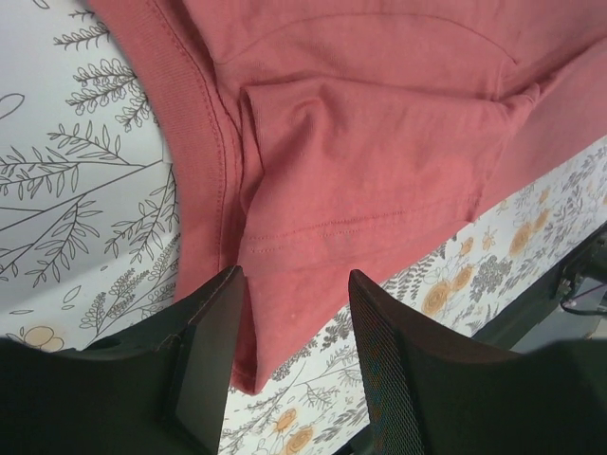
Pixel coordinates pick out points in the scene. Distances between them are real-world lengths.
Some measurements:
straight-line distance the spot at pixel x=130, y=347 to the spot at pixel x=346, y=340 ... 239 mm
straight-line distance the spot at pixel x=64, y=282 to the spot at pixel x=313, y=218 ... 112 mm
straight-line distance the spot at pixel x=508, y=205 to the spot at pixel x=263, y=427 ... 301 mm
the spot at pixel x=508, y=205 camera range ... 361 mm
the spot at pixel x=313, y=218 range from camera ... 186 mm
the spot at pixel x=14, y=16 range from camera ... 112 mm
